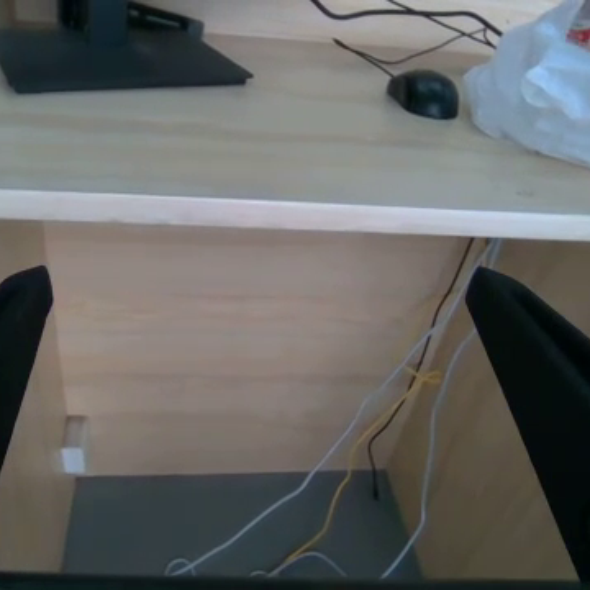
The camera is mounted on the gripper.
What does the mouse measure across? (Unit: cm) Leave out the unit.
6.1

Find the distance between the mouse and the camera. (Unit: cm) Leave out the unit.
49.4

